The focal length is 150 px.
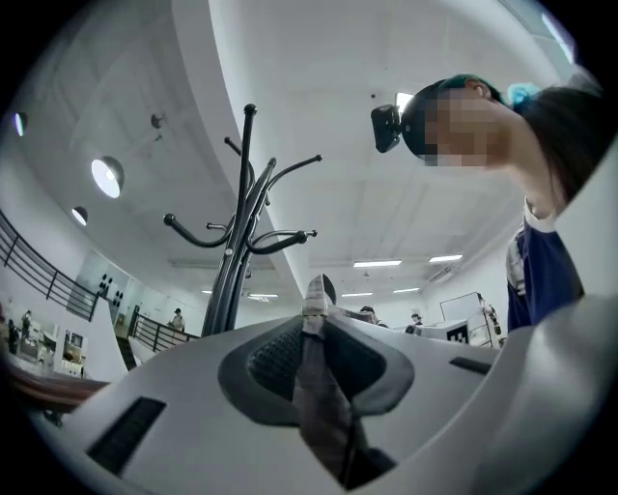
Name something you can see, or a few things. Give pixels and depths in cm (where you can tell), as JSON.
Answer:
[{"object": "cap", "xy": [317, 387]}, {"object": "coat rack", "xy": [242, 231], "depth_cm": 24.5}]

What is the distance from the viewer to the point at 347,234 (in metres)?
3.76

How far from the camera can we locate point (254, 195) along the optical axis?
0.32 m

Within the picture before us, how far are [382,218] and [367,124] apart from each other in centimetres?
213.1

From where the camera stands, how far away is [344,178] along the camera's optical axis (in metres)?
2.52

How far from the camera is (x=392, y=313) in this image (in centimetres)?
583.0

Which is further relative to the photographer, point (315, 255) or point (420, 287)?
point (420, 287)

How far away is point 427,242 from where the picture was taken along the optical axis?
3997 mm

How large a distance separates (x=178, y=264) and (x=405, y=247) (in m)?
8.20

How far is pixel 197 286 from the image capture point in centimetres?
512.8

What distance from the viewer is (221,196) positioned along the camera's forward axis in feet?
8.72

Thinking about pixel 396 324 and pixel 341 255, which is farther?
pixel 396 324

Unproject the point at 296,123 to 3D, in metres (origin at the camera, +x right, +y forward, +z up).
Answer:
(-0.197, 1.741, 1.789)

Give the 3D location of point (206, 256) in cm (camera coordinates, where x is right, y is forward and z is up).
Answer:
(-342.6, 420.4, -32.7)

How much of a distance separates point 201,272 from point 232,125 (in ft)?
18.41

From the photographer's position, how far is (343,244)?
13.355 feet

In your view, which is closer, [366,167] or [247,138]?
[247,138]

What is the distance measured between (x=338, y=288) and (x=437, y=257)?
393.5cm
